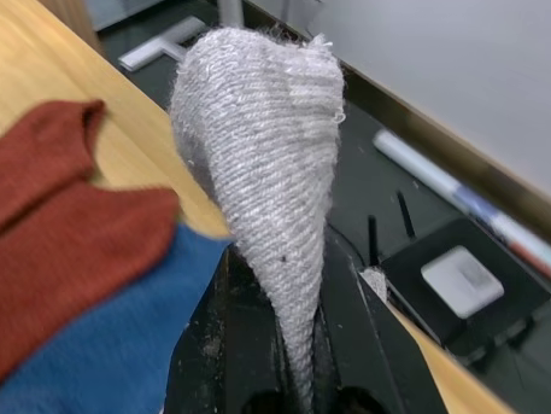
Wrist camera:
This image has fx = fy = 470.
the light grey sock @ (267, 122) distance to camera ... 68 millimetres
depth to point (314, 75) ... 75 millimetres
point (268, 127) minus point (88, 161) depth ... -211 millimetres
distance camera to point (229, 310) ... 64 millimetres
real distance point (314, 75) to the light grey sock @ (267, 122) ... 13 millimetres
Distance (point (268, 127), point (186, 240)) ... 186 millimetres
